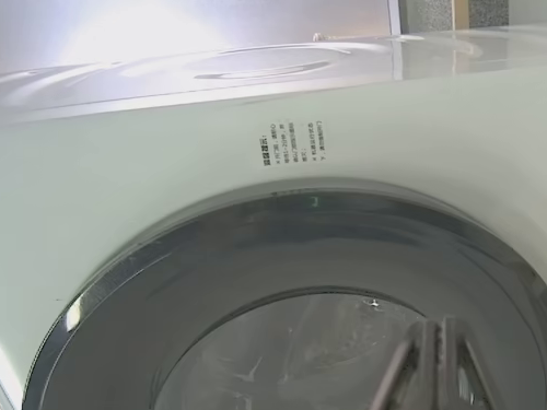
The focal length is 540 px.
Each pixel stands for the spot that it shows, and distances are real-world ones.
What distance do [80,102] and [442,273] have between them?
0.310 m

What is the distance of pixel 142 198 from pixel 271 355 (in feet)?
0.550

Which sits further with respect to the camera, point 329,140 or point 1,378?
point 1,378

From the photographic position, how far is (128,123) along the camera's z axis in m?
0.433

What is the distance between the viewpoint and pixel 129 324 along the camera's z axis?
43.7 cm

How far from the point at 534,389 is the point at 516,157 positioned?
21.6 cm

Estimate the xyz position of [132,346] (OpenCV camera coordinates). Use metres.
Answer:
(-0.104, 0.108, 0.449)

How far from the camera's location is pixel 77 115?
43.8 centimetres

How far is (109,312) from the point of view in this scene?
429mm

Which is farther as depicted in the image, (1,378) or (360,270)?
(1,378)

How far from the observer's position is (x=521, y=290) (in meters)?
0.406

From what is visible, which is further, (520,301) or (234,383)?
(234,383)

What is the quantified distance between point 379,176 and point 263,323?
0.155 meters

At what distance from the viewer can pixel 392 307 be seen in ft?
1.520

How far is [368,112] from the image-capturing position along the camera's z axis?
1.364 ft

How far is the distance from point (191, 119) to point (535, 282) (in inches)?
11.48

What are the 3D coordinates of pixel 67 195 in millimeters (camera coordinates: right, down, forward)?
(-144, -5, 452)

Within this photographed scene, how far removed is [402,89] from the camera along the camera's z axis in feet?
1.343

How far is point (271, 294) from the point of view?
441 millimetres

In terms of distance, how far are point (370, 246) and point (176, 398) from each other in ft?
0.730

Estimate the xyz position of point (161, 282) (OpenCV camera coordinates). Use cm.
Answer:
(-7.7, 5.6, 42.0)
